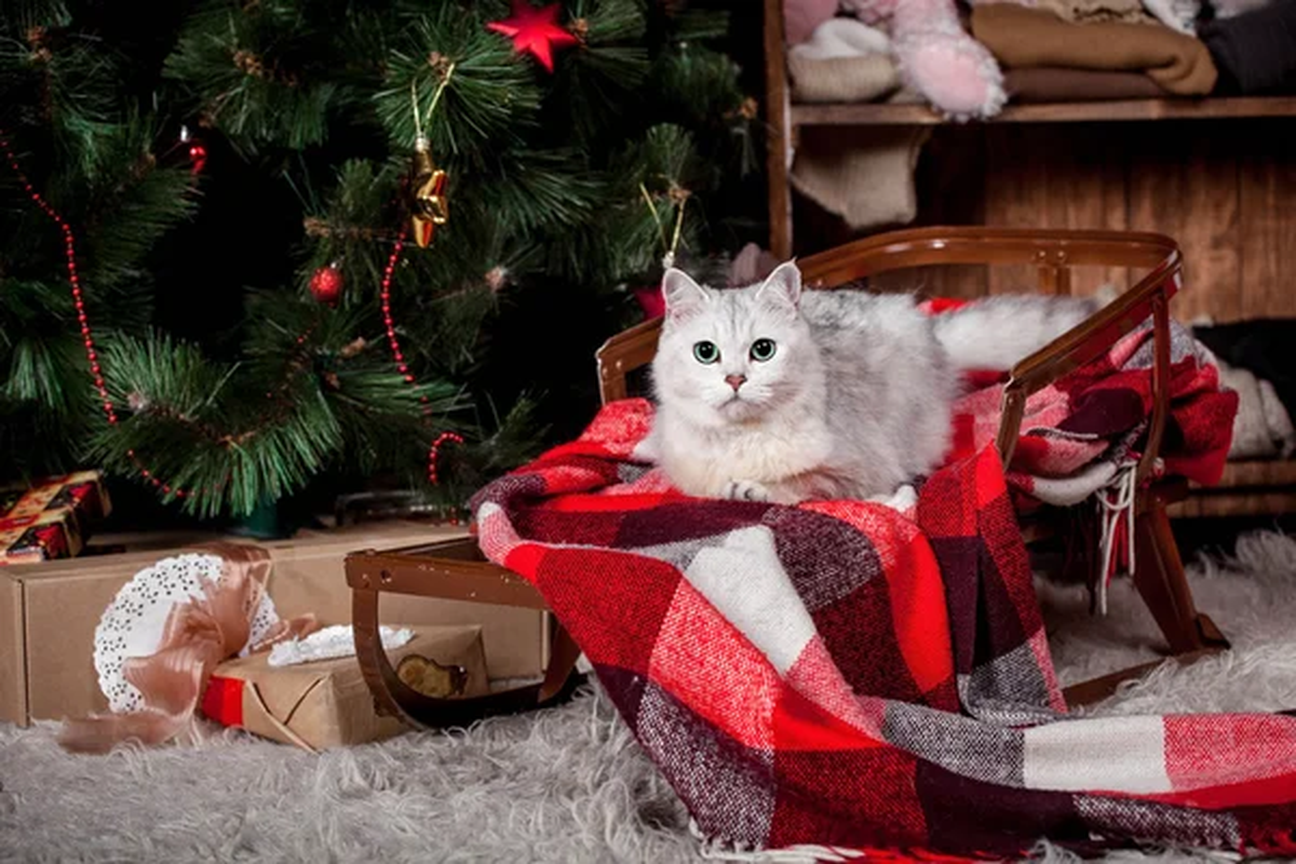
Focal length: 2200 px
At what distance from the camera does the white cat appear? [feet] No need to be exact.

6 ft.

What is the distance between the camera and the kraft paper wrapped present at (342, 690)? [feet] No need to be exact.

6 ft.

